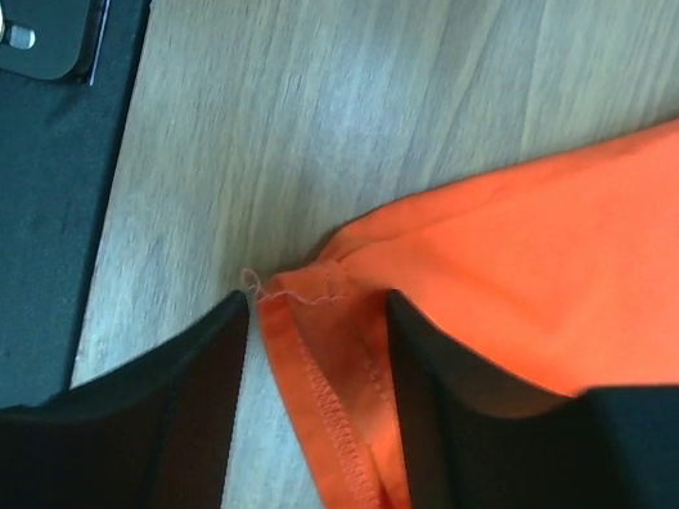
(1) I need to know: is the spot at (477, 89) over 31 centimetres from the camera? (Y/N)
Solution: N
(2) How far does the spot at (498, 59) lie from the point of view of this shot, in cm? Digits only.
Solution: 15.7
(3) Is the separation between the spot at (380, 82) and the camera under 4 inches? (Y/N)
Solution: N
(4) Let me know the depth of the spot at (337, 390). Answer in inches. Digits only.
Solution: 6.6
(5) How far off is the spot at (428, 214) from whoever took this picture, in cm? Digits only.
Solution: 16.5
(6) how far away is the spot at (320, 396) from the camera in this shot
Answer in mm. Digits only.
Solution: 169
